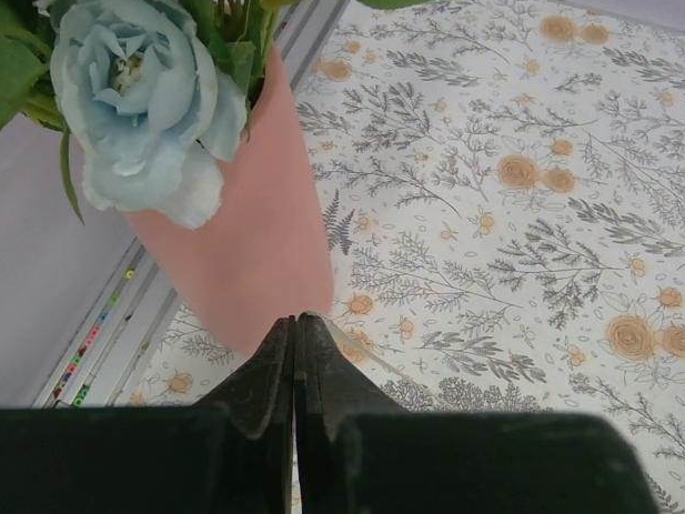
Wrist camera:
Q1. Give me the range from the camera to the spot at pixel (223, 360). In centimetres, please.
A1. ~41.0 centimetres

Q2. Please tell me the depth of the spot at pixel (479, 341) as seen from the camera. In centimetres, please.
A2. ~42.0 centimetres

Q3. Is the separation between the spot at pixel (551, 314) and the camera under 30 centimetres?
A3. No

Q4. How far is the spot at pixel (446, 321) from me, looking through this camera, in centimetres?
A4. ~42.7 centimetres

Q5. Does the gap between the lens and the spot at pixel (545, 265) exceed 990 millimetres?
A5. No

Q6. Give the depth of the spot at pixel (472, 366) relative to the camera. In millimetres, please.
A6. ~412 millimetres

